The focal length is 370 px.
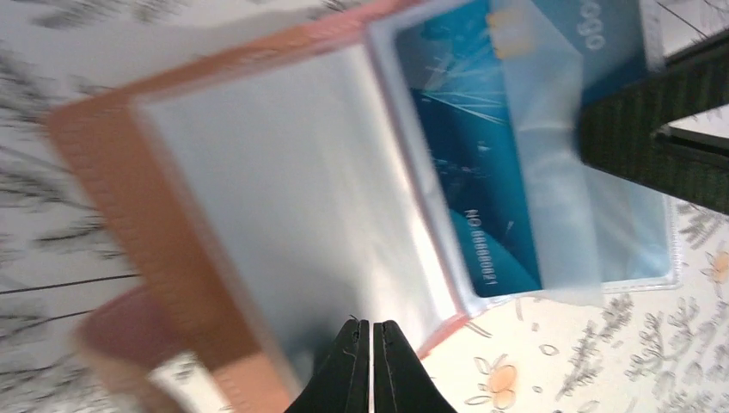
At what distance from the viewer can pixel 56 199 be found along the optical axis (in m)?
0.08

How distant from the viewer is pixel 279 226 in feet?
0.32

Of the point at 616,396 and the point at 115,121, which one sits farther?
the point at 616,396

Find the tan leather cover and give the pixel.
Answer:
[95,172]

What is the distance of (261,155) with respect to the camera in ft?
0.30

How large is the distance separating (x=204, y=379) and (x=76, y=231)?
51 millimetres

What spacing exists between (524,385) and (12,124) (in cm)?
18.1

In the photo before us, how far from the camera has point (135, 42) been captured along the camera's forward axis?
0.271 feet

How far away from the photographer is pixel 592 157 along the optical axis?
0.09 metres

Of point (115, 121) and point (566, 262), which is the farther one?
point (566, 262)

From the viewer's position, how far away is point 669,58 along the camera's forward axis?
0.292ft

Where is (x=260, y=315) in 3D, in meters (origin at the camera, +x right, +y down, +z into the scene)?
(-0.028, 0.030, 0.100)

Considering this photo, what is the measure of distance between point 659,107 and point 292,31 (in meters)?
0.09

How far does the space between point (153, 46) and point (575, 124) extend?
0.345 feet

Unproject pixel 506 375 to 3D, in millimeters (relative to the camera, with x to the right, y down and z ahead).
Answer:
(55, 67, 145)

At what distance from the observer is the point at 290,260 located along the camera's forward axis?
0.10 meters

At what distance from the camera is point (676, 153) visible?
0.271 ft

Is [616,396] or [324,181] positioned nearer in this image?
[324,181]
